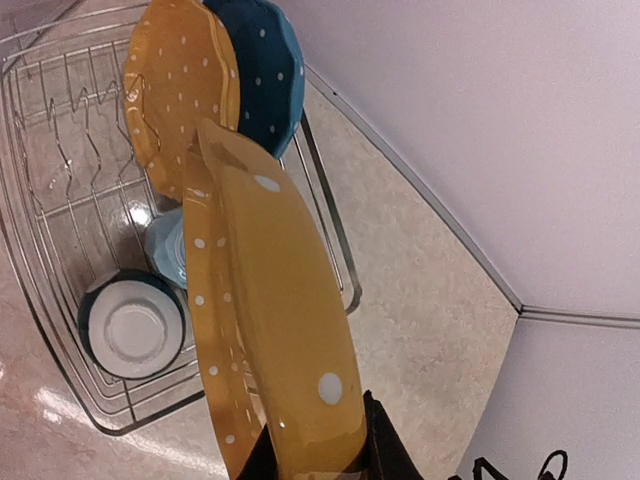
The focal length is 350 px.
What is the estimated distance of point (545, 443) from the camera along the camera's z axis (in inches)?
24.84

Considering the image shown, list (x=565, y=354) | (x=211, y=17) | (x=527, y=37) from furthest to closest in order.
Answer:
(x=565, y=354) > (x=527, y=37) > (x=211, y=17)

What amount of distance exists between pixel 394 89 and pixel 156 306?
415mm

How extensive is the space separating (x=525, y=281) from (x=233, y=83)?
806 millimetres

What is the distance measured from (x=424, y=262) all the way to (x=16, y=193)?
61.8 centimetres

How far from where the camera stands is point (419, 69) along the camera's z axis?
412 millimetres

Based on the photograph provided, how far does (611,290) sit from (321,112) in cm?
70.6

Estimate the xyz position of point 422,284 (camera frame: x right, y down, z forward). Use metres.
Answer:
(0.181, 0.078, 0.610)

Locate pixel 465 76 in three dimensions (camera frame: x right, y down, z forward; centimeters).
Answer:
(18.1, -20.5, 38.4)

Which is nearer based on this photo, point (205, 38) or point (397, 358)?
point (205, 38)

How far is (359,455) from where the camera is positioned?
6.9 cm

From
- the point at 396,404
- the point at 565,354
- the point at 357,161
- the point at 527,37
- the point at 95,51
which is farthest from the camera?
the point at 565,354

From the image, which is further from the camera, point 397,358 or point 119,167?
point 397,358

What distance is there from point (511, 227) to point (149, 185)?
614 millimetres

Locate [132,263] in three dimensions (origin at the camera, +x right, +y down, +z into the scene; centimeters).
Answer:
(-20.9, 2.5, 35.4)

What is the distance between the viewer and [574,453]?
1.837 feet

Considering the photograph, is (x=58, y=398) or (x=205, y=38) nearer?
(x=205, y=38)

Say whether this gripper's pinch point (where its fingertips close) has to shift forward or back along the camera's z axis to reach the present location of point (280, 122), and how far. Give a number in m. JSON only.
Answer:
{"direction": "forward", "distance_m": 0.192}

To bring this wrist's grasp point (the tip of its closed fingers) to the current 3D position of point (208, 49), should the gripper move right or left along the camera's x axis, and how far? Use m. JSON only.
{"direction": "left", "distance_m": 0.088}

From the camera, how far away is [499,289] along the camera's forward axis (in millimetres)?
783

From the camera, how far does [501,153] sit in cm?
46.6

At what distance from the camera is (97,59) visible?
32.3 centimetres

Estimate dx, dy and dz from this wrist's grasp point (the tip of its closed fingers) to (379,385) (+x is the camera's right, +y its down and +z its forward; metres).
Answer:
(0.096, 0.190, 0.457)

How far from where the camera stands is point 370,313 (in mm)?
541

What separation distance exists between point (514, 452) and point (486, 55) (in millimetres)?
860

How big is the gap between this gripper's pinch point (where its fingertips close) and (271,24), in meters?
0.29

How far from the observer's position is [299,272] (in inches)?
3.17
